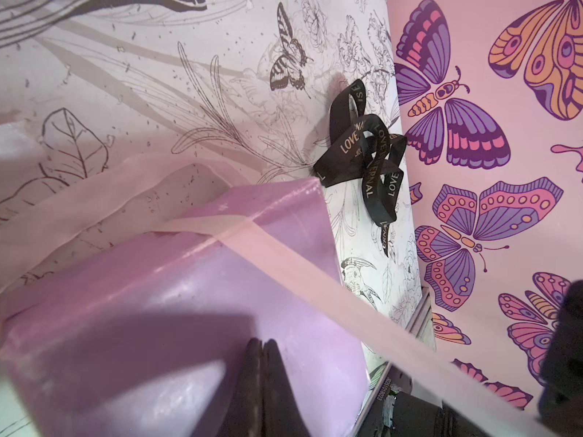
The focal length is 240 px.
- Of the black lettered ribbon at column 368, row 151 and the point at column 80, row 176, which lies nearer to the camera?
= point at column 80, row 176
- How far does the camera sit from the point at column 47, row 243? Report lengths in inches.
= 4.0
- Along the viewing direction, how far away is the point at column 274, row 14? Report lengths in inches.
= 9.3
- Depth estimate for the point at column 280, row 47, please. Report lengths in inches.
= 9.4
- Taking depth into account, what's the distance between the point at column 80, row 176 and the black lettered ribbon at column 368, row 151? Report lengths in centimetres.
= 36.0
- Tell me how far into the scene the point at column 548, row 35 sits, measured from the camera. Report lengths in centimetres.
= 42.9
